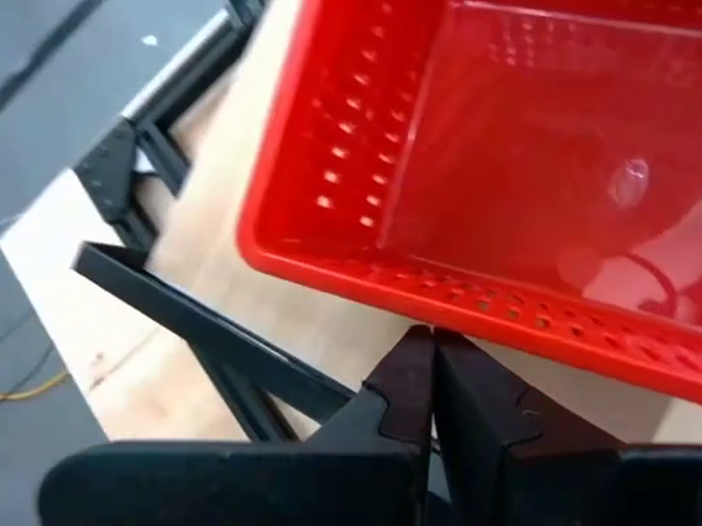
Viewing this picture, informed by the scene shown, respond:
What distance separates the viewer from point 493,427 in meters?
0.061

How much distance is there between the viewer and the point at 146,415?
1.234 ft

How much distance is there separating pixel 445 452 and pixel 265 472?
0.061 meters

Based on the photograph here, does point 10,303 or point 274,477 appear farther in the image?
point 10,303

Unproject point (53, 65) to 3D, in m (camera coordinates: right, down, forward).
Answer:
(-0.965, -0.646, 1.636)

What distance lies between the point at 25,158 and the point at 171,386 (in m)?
1.610

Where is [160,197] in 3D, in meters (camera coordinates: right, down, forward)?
(-0.147, -0.051, 0.384)

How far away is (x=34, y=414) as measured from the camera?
4.872 ft

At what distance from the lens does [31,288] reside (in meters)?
0.425

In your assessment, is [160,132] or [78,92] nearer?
[160,132]

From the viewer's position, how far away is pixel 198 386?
0.361 m

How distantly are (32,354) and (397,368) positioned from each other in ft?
5.734

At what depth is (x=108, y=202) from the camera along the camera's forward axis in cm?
37.6

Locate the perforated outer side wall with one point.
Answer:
(408,298)

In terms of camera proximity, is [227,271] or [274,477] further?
[227,271]

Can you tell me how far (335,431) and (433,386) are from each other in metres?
0.026

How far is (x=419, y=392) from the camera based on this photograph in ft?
0.231

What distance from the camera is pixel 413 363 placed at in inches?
3.19
